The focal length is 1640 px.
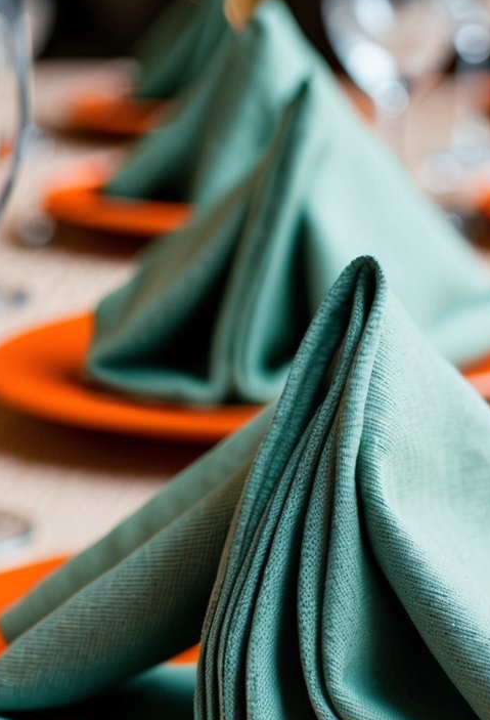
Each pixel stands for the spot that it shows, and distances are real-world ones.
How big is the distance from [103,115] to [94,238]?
51 centimetres

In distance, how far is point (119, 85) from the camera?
7.17ft

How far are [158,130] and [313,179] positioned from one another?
1.46ft

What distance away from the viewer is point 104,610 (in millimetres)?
460

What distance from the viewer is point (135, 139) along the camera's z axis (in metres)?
1.79

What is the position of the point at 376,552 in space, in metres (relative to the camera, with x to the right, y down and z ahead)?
(0.03, 0.05, 0.42)

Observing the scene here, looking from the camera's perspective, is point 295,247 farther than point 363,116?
No

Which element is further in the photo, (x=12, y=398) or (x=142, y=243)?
(x=142, y=243)

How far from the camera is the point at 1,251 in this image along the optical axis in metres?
1.31

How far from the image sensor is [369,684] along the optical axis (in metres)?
0.42

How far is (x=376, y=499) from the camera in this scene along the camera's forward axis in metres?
0.42

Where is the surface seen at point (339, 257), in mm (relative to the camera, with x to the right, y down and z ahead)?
(46, -50, 797)

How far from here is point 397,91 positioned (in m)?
1.45

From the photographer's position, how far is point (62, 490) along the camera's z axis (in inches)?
29.9

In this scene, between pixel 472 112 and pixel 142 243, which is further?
pixel 472 112

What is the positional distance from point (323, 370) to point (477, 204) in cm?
94

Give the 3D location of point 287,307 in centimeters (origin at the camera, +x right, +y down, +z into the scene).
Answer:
(2, -3, 81)

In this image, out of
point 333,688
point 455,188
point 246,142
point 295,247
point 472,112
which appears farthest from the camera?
point 472,112

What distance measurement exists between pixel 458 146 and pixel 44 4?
0.50 metres

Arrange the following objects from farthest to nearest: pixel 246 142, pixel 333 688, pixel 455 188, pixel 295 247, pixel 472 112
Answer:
pixel 472 112
pixel 455 188
pixel 246 142
pixel 295 247
pixel 333 688

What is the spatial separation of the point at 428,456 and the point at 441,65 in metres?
1.12

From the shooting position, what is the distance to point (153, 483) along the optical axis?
765 millimetres

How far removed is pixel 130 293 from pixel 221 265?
2.9 inches
